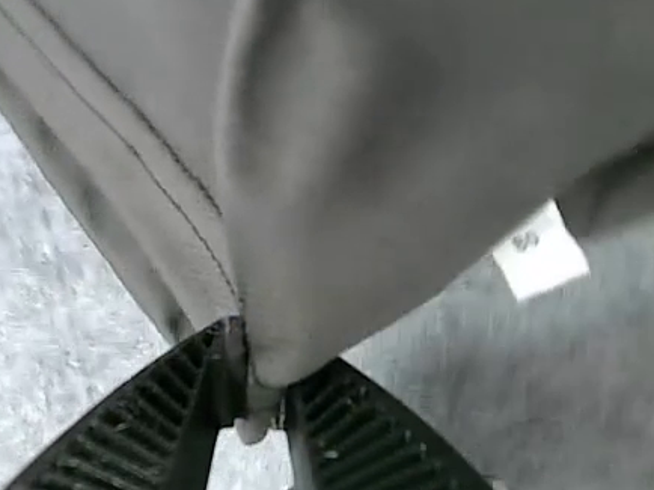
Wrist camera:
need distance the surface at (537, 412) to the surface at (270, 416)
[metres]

I get 0.109 metres.

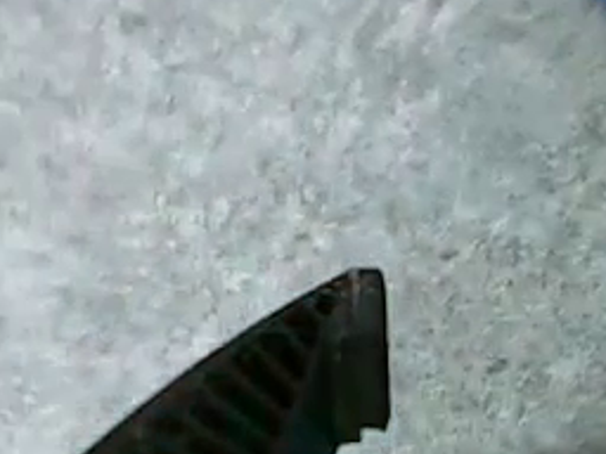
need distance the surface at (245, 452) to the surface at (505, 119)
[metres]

I get 0.098 metres.

